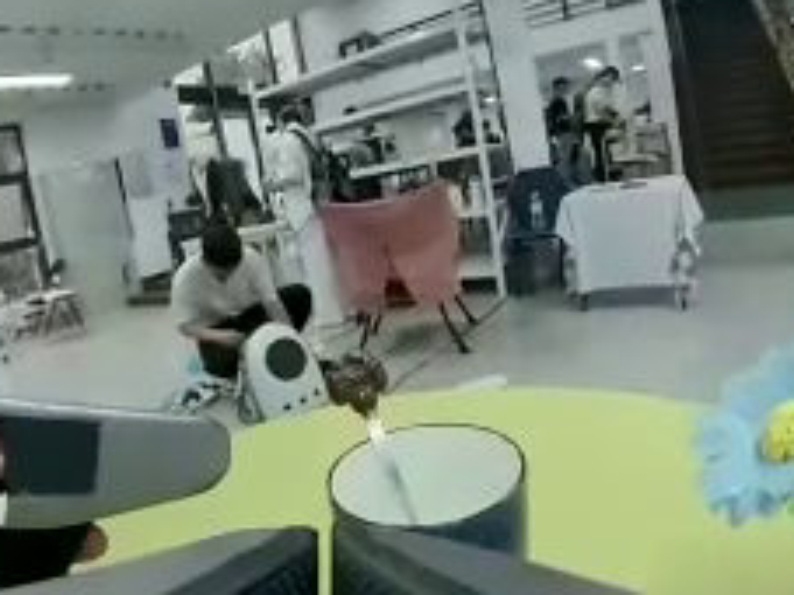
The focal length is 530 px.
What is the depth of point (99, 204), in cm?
604.2
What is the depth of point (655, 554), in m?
0.25
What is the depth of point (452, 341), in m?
2.97
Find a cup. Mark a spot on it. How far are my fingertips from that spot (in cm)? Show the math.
Where the fingertips would meet: at (289, 515), depth ≈ 10.7 cm
Cup: at (428, 488), depth ≈ 20.3 cm
Ahead = object depth - fingertip depth = 20.3 - 10.7 = 9.6 cm
Right of the fingertips ≈ 5.0 cm
Down from the fingertips ≈ 3.7 cm
Distance = √(ahead² + right² + down²) = √(9.6² + 5.0² + 3.7²) = 11.4 cm
